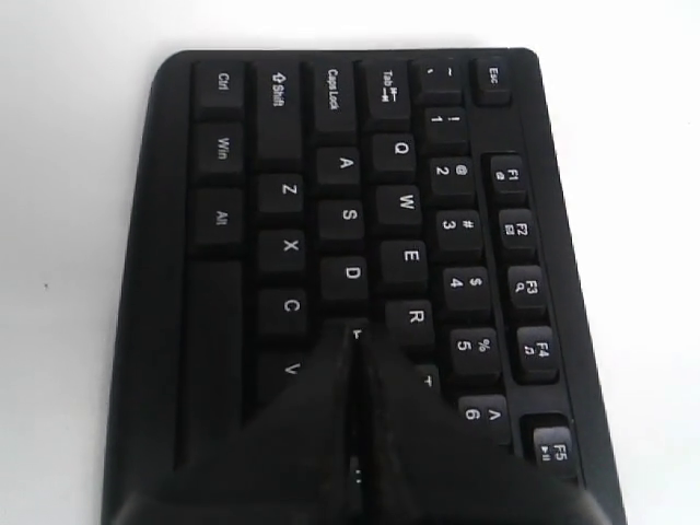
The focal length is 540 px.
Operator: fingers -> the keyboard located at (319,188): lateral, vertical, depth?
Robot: Left 0.4 in, then up 1.1 in, then forward 2.8 in.
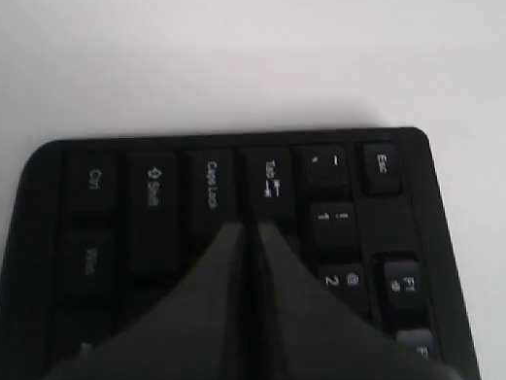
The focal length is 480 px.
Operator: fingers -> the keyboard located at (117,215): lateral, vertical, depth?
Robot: Left 1.6 in, then up 0.0 in, then forward 1.3 in.
